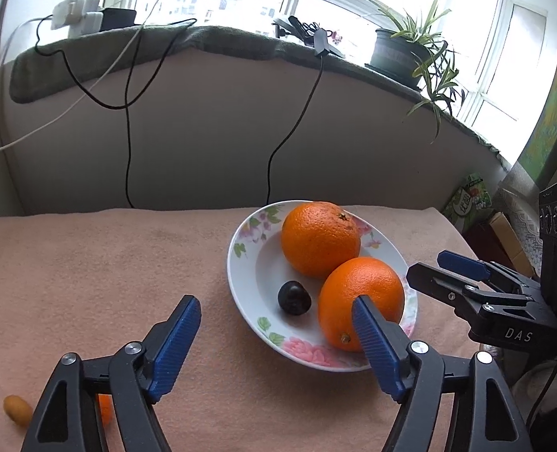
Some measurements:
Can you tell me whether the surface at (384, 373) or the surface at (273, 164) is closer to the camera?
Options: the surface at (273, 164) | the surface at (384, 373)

the surface at (384, 373)

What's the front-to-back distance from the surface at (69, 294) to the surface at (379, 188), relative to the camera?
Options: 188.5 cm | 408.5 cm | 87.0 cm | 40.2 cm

40.2 cm

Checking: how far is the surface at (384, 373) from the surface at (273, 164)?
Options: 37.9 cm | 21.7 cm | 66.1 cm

37.9 cm

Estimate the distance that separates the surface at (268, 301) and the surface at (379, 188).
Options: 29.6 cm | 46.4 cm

46.4 cm

